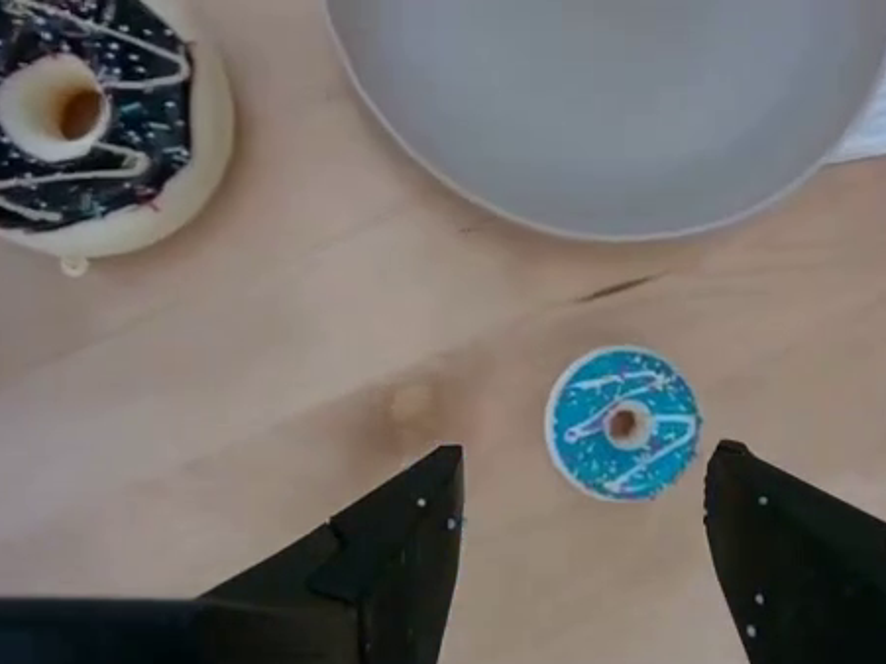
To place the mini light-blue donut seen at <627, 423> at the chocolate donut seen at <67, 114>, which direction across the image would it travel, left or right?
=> left
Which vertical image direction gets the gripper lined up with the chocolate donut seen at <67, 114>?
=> up
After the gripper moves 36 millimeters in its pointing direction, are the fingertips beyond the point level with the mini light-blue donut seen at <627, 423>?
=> no
